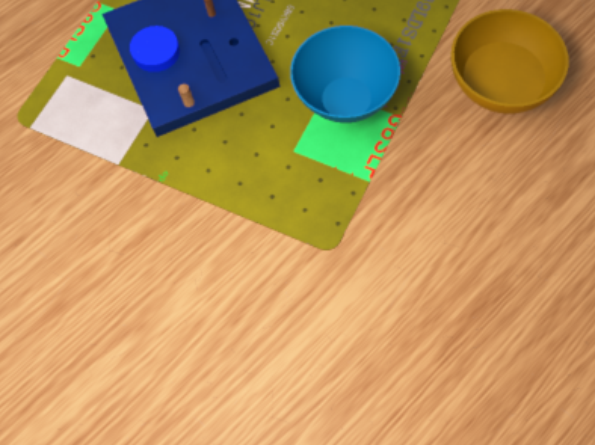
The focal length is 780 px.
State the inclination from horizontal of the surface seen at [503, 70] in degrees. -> Approximately 0°
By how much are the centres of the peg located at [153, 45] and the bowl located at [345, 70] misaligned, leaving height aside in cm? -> Approximately 18.6 centimeters
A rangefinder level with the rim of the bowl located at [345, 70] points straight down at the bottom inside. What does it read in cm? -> Approximately 4.6 centimeters
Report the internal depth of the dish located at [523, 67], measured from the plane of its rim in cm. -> Approximately 3.2 centimeters
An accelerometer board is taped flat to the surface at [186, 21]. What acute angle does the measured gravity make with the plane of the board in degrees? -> Approximately 90°
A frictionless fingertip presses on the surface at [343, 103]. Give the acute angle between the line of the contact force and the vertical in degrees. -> Approximately 0°
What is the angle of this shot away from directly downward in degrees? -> Approximately 24°
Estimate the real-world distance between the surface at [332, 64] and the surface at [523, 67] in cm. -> Approximately 18.4 centimeters
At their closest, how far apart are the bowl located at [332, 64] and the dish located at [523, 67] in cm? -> Approximately 5.3 centimeters
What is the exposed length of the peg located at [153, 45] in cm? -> Approximately 1.1 centimeters
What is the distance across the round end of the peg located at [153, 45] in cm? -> Approximately 4.5 centimeters
